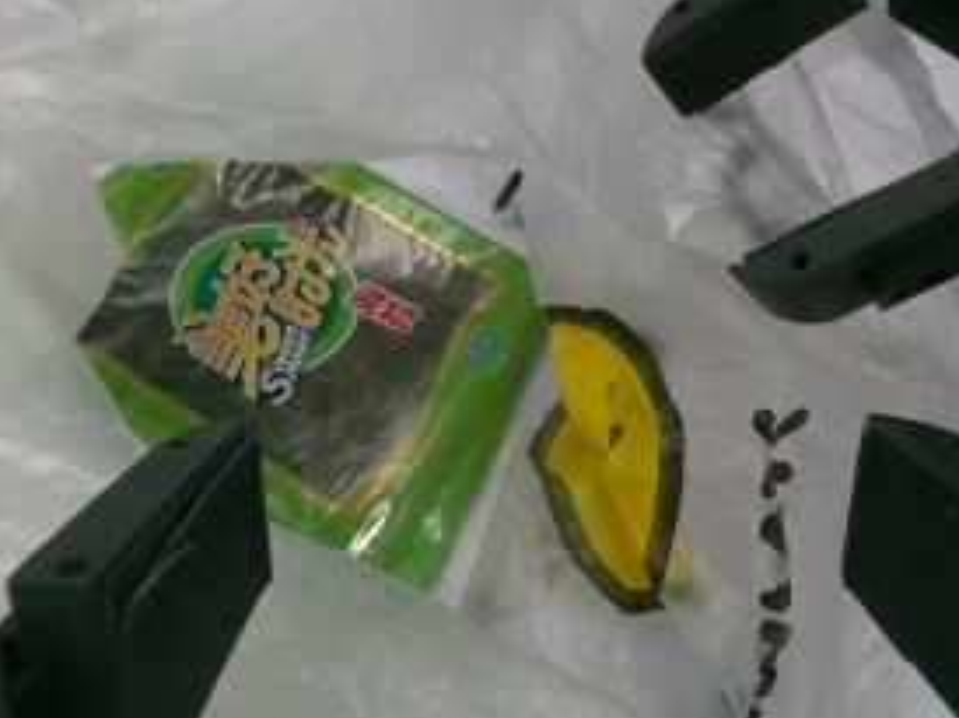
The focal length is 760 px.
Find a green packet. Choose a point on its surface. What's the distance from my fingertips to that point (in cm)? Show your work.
Where the fingertips would meet: at (548, 460), depth: about 11.4 cm
Green packet: at (309, 306), depth: about 21.1 cm
Forward = object depth - fingertip depth = 21.1 - 11.4 = 9.7 cm
Right of the fingertips: about -5.8 cm
Down from the fingertips: about -3.6 cm
Total distance = sqrt(forward^2 + right^2 + down^2) = sqrt(9.7^2 + (-5.8)^2 + (-3.6)^2) = 11.9 cm
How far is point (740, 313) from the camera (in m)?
0.179
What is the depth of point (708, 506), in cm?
18.6
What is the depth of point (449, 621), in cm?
19.1
